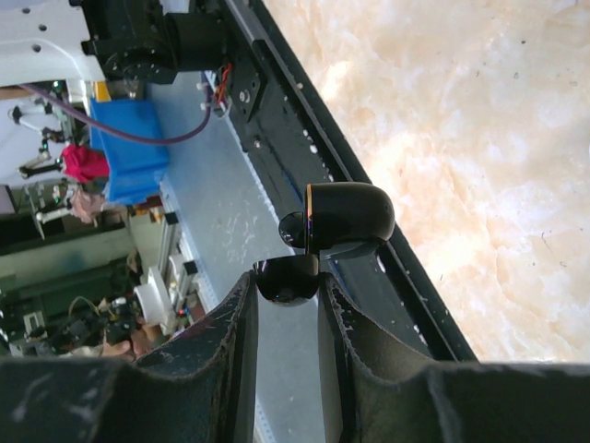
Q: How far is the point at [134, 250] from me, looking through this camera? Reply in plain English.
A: The camera is separated from the point at [134, 250] by 524.9 cm.
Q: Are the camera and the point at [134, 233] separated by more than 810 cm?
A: Nope
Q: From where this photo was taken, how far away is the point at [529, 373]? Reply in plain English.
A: The point at [529, 373] has a depth from the camera of 3.3 cm.
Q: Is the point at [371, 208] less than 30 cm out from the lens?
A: Yep
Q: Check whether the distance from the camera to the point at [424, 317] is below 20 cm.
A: Nope
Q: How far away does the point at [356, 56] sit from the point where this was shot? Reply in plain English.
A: The point at [356, 56] sits 30.4 cm from the camera.
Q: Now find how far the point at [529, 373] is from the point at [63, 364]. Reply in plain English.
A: The direct distance between the point at [63, 364] and the point at [529, 373] works out to 4.0 cm.
